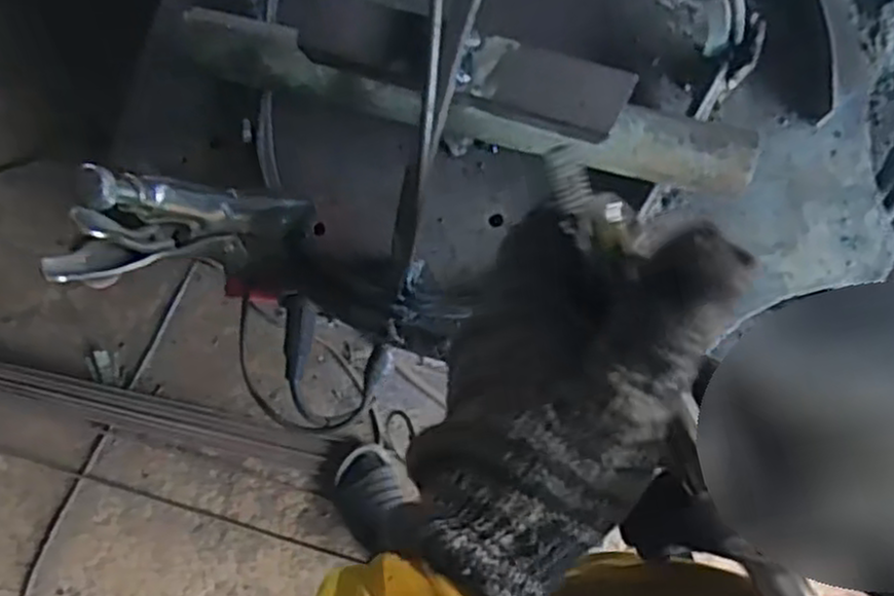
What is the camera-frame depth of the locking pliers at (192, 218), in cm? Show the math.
Edges: (76, 194), (304, 233)
True size parallel to the image plane ≈ 9.9 cm
Size in pixels = √((304 − 76)² + (233 − 194)²) = 231 px
Focal length ≈ 750 px
Depth = focal length × true size ÷ size in pixels = 750 × 9.9 ÷ 231 = 32.1 cm
